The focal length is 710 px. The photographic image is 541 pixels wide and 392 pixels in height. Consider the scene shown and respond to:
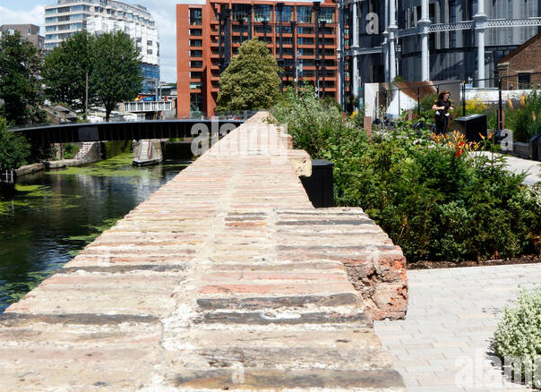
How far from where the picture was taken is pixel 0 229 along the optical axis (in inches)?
1154

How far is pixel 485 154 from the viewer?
33.3 feet

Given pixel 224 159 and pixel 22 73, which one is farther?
pixel 22 73

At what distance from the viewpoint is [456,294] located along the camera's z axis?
7.33 meters

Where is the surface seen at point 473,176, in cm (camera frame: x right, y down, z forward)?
(261, -25, 933)

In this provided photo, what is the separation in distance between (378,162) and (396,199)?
1166 millimetres

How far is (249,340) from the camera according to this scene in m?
2.24

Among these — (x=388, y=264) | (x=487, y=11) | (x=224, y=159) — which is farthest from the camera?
(x=487, y=11)

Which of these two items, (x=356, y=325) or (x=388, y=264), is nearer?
(x=356, y=325)

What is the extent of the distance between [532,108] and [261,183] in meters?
18.6

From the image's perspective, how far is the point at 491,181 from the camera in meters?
9.42

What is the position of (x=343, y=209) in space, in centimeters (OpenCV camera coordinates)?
(53, 10, 527)

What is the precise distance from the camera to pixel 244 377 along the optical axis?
1961 mm

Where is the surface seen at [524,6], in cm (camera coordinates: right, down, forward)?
(2078, -1555, 5925)

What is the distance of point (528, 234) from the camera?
8.97 m

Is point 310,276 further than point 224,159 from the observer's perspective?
No

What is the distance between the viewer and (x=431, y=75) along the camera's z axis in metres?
64.1

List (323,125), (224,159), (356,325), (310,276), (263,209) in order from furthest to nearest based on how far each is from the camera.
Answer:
(323,125), (224,159), (263,209), (310,276), (356,325)

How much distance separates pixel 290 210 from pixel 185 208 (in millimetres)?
771

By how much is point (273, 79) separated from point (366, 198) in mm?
61823

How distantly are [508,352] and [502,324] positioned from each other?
15.1 inches

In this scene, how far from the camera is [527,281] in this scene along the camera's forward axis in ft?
25.0

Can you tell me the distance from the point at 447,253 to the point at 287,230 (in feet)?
17.0
